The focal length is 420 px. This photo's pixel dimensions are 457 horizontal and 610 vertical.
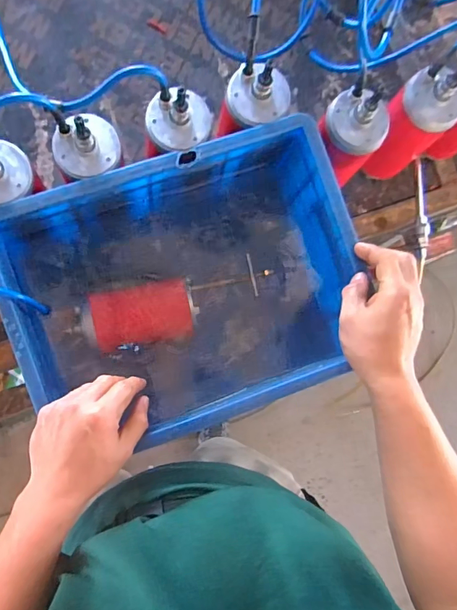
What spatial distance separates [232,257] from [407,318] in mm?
255

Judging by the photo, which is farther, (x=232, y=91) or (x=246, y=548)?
(x=232, y=91)

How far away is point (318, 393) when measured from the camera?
1389 millimetres

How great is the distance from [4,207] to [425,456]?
49.8 cm

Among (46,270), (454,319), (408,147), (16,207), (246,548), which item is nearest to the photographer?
(246,548)

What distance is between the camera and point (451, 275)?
1559 mm

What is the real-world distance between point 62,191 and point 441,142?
55.3 cm

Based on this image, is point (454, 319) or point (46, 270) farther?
point (454, 319)

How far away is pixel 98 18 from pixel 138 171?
0.323 metres

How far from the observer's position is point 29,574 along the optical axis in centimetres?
31.6

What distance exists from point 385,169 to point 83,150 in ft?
1.442

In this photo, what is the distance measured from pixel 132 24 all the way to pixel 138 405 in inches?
21.94

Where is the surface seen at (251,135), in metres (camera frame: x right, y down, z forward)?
(0.022, -0.184, 0.519)

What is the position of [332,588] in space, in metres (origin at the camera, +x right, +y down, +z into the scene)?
(0.068, 0.186, 0.257)

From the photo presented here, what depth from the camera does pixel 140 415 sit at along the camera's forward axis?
0.426m

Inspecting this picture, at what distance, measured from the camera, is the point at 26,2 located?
0.647 metres

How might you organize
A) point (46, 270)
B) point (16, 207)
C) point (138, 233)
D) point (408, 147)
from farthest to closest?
1. point (408, 147)
2. point (138, 233)
3. point (46, 270)
4. point (16, 207)

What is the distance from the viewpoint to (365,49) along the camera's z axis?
511 millimetres

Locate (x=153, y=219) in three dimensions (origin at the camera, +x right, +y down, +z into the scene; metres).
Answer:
(-0.102, -0.107, 0.576)

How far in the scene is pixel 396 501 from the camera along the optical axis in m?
0.402

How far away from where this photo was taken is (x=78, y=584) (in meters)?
0.312

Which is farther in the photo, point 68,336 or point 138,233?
point 138,233

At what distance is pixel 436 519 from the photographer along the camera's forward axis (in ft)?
1.223
